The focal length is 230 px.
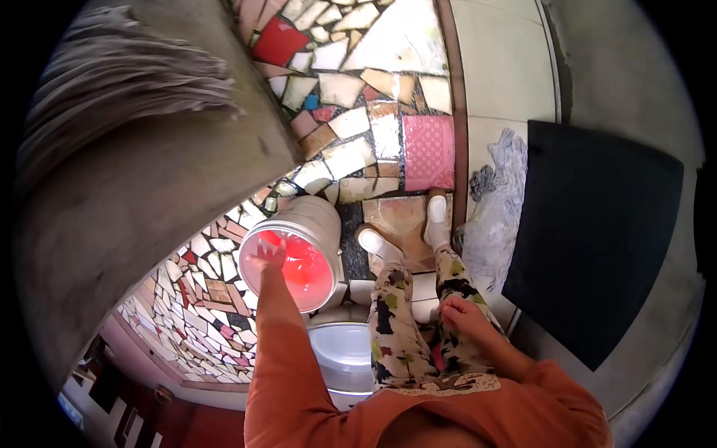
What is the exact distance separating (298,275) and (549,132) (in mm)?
1069

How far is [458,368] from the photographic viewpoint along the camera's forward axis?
450 mm

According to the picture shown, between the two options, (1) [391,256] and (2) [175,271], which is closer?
(1) [391,256]

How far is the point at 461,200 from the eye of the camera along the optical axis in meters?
0.828

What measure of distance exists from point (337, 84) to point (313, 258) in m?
0.627

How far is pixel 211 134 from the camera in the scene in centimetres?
25.1

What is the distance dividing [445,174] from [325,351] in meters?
1.158

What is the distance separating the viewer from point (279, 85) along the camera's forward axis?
73.4 cm

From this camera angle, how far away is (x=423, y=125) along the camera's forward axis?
79.7 centimetres

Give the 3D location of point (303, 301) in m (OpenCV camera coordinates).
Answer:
(-0.197, 0.269, 0.722)

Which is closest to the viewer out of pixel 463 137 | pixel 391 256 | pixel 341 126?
pixel 463 137

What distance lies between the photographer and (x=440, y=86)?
0.734 m

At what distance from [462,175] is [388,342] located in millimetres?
629

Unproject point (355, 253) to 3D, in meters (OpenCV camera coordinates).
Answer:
(-0.029, 0.140, 0.995)

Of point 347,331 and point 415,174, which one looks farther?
point 347,331

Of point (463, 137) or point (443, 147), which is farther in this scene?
point (443, 147)

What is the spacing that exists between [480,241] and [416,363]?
1.887 feet

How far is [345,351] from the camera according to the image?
44.78 inches

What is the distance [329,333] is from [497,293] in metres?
0.912

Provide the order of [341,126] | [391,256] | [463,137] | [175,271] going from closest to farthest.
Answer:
[463,137] → [341,126] → [391,256] → [175,271]

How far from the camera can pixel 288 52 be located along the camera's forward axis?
0.681 m

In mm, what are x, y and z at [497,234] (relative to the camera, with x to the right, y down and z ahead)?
(562, 52, 832)

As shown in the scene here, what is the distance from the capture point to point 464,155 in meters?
0.747
